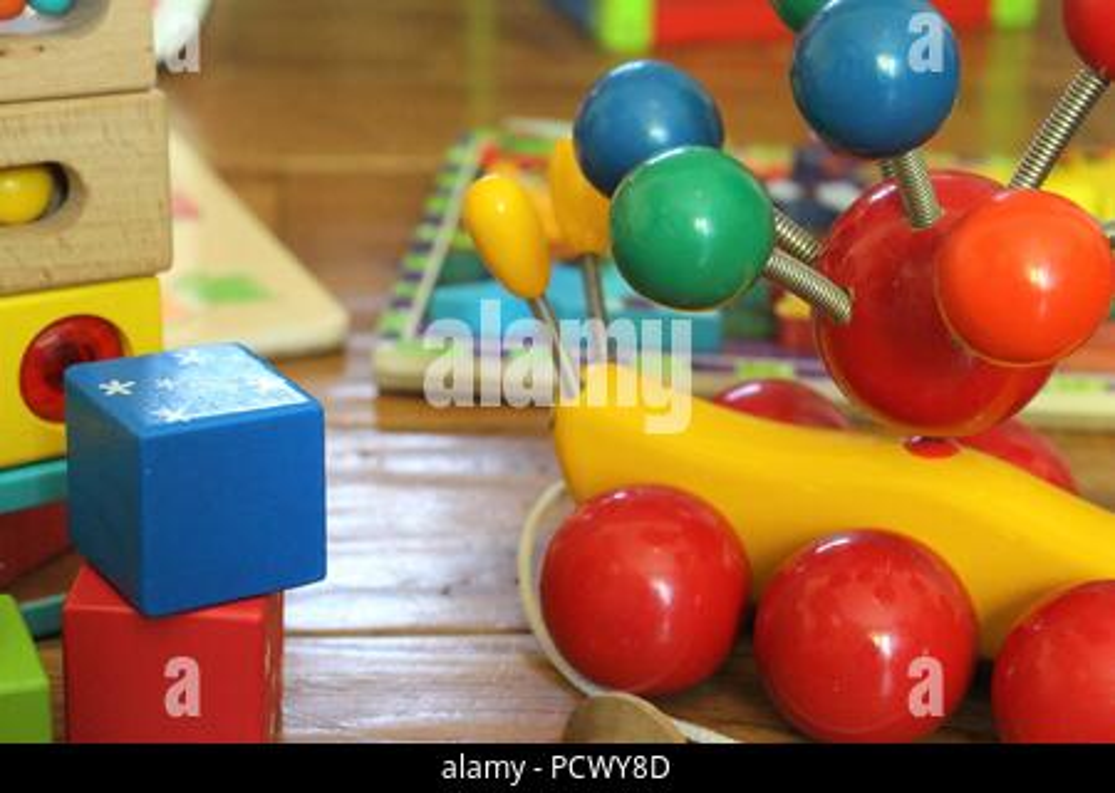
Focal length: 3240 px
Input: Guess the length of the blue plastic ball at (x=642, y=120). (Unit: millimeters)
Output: About 28 mm.
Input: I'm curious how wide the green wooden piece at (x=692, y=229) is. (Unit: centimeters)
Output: About 3.0 cm.
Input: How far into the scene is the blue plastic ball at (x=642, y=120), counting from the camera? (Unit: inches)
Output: About 25.4 in.
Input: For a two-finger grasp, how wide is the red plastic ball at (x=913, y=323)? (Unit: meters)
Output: About 0.050 m.
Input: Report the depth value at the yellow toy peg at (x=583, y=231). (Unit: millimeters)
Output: About 689 mm.
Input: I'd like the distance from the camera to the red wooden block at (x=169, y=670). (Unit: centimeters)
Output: About 61.2 cm.
